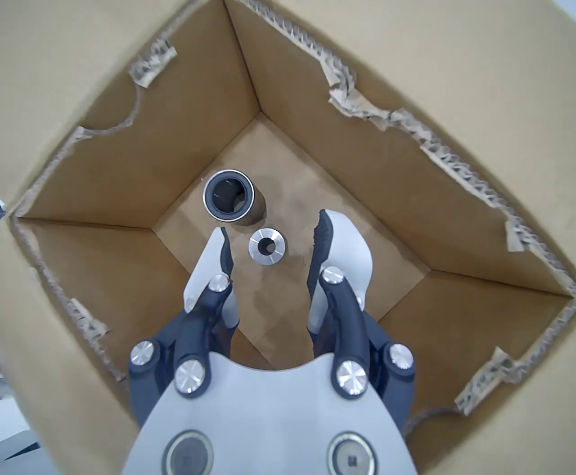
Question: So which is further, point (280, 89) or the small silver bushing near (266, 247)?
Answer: The small silver bushing near (266, 247).

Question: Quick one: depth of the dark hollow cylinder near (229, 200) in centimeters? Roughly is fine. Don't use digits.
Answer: Twenty-three centimetres.

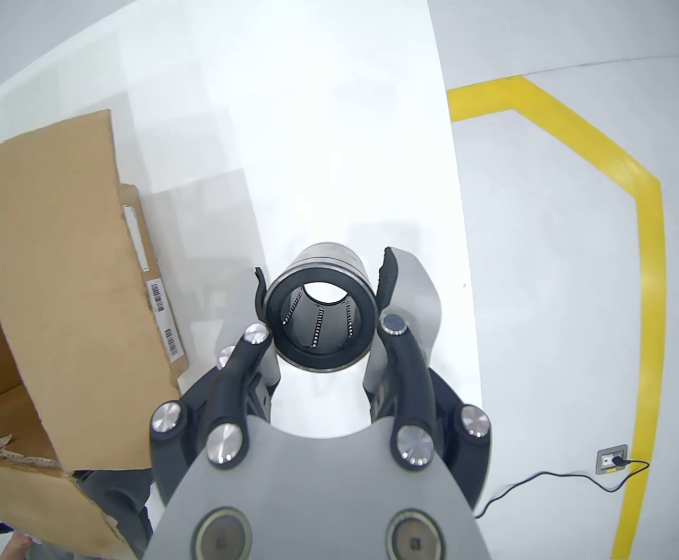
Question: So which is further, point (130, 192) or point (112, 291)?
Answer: Point (130, 192).

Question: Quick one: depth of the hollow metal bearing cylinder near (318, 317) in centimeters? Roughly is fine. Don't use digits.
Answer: Fourteen centimetres.

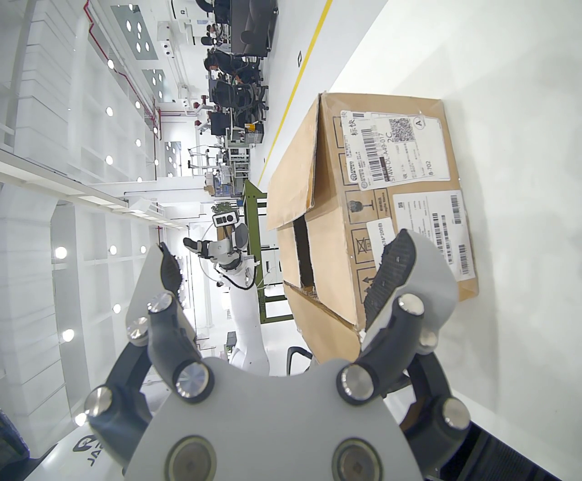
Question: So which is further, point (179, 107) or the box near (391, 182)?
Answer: Point (179, 107).

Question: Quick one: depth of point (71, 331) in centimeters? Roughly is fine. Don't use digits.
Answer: Four hundred nine centimetres.

